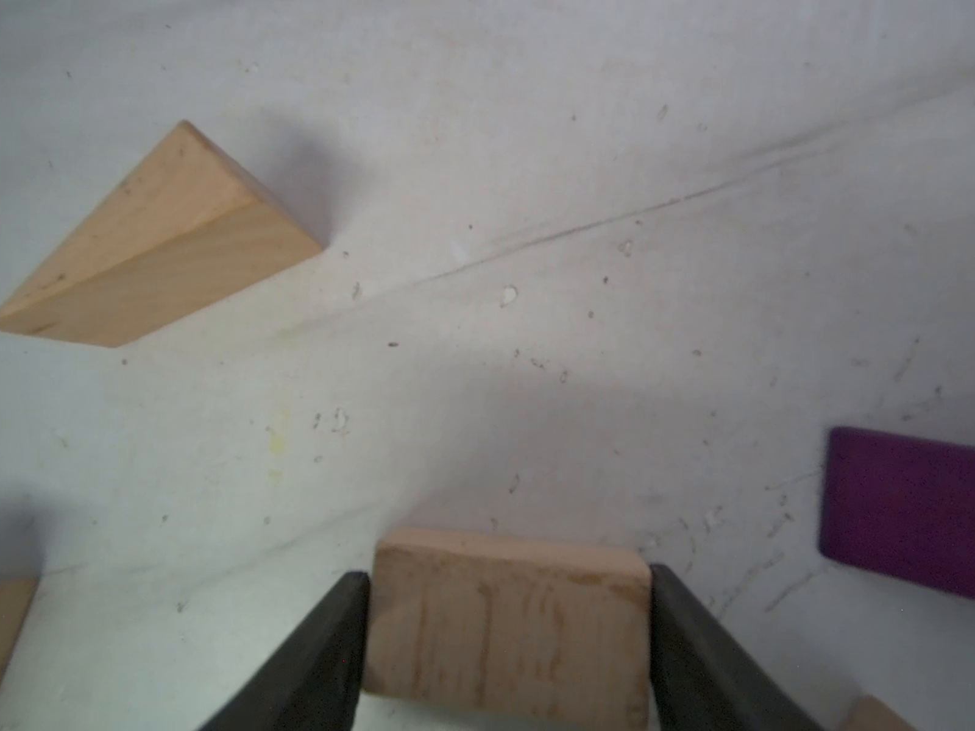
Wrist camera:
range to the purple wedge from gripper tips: 9.8 centimeters
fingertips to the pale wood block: 1.4 centimeters
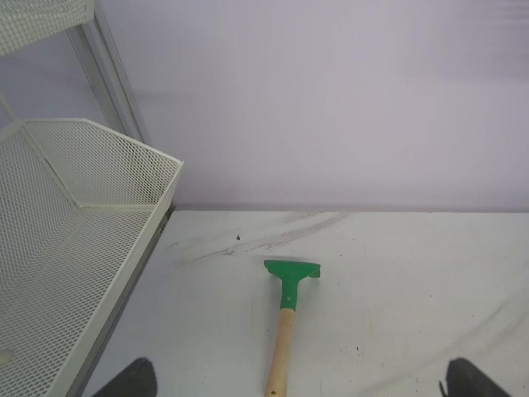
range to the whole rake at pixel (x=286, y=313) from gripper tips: 25.1 centimeters
